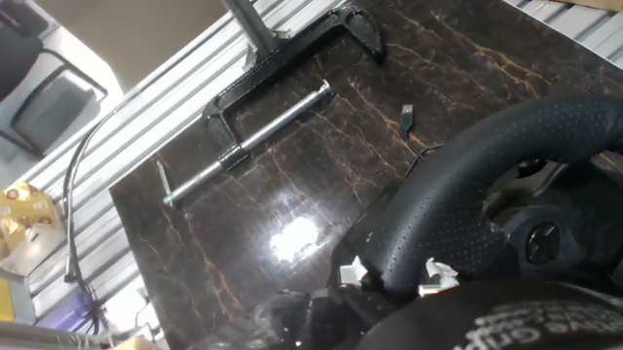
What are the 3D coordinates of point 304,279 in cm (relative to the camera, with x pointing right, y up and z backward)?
(-1.6, -11.7, -50.7)

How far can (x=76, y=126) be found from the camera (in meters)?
2.34

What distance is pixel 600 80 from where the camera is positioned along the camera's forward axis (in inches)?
19.09

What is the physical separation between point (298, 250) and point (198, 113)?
0.30m

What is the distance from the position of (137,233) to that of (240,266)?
0.602 ft

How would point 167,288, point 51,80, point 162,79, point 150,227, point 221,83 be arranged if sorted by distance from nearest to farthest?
1. point 167,288
2. point 150,227
3. point 221,83
4. point 162,79
5. point 51,80

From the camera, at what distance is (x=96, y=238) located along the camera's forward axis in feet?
2.14

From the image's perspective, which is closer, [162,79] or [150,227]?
[150,227]

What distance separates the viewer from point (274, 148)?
0.61 metres

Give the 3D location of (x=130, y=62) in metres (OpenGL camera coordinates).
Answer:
(-0.827, 0.510, -1.958)

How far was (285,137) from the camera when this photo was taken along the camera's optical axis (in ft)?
2.00

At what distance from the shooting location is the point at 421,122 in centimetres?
54.2

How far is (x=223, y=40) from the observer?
753mm

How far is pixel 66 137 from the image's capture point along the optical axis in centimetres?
231.7

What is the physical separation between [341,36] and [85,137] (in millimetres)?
473

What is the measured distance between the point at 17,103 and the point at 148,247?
2.61 m

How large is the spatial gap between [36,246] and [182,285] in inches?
10.23

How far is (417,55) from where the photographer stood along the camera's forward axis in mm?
588

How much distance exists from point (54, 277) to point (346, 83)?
1.667 feet

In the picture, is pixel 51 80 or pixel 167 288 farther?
pixel 51 80

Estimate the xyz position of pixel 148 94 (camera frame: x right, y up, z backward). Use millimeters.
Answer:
(-292, 143, -761)

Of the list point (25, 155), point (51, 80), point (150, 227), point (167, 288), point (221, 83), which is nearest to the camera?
point (167, 288)

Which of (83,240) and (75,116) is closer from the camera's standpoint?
(83,240)
